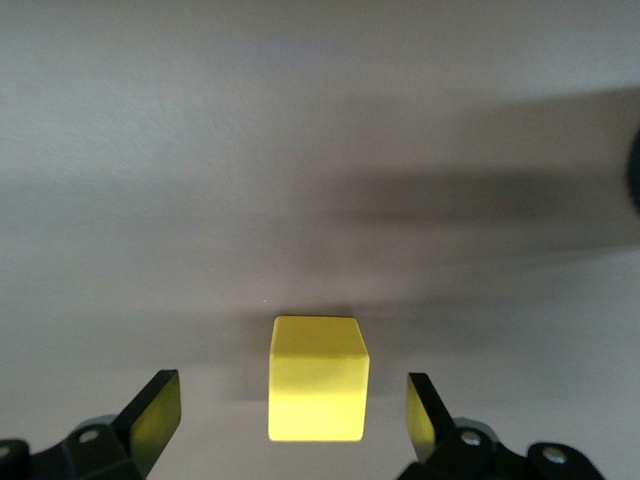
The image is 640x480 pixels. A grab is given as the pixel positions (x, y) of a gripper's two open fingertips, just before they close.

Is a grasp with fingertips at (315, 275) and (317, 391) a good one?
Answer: No

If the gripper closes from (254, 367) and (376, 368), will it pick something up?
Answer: Yes

